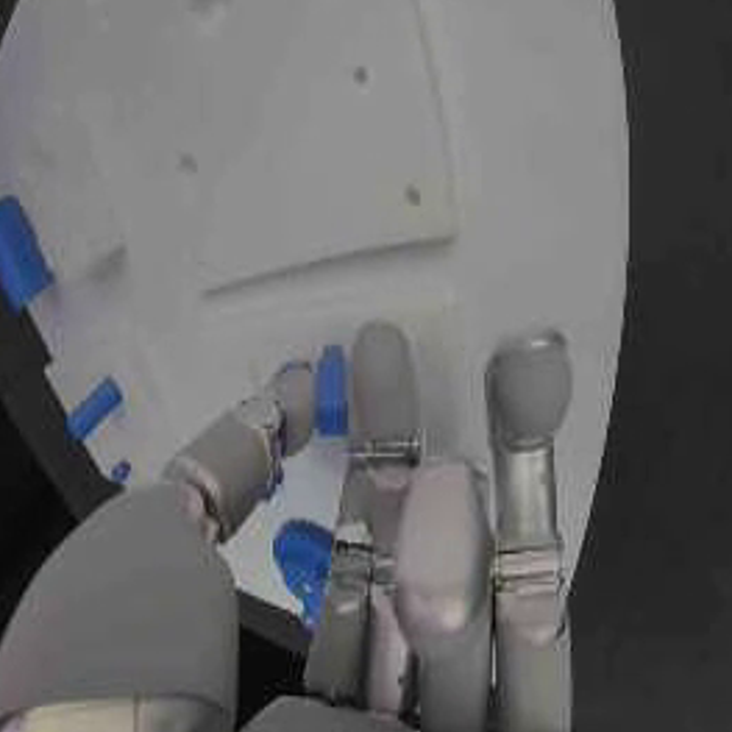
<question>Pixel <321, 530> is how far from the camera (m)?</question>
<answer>Roughly 0.195 metres.</answer>
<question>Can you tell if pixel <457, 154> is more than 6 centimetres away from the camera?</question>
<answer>Yep.</answer>
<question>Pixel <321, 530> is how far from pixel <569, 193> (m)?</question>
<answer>Roughly 0.169 metres.</answer>
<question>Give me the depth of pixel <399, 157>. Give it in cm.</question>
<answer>Roughly 10.2 centimetres.</answer>
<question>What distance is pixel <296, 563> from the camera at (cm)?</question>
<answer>Roughly 19.9 centimetres.</answer>
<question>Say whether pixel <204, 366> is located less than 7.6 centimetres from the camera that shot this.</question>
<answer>Nope.</answer>
